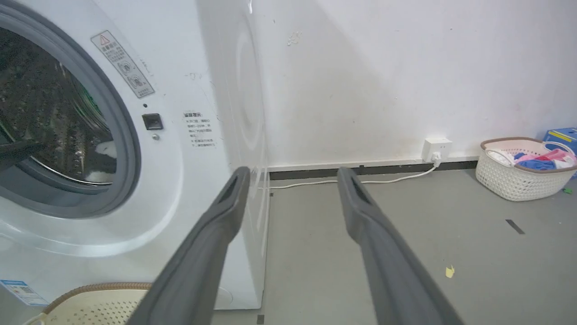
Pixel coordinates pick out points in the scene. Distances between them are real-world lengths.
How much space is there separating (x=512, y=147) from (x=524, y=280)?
615mm

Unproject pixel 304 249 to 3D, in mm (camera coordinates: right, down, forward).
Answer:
(44, 221, 677)

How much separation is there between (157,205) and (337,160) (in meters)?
0.676

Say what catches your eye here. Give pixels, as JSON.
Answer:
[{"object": "white cord", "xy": [404, 178]}]

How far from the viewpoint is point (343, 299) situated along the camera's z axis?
0.552 metres

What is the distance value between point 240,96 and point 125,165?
222mm

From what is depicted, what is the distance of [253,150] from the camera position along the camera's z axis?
0.529m

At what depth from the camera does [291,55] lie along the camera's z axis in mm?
711

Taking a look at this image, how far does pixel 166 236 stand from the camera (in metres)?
0.382

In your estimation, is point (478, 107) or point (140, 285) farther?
point (478, 107)

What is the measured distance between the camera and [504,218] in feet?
2.449

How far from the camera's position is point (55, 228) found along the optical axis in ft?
1.288

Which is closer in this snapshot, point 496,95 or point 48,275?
point 48,275

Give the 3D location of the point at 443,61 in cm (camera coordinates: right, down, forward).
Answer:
(51.5, -38.7, 74.0)

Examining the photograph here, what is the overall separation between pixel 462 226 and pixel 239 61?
82.8 cm

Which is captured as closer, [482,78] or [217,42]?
[217,42]

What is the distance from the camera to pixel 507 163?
83.4 cm

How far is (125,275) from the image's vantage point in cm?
42.7
